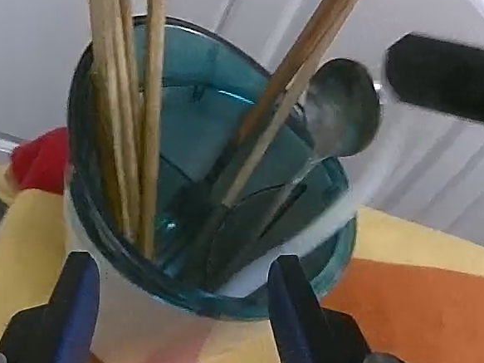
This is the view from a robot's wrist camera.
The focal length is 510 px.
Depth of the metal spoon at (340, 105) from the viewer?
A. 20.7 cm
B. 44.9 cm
A. 20.7 cm

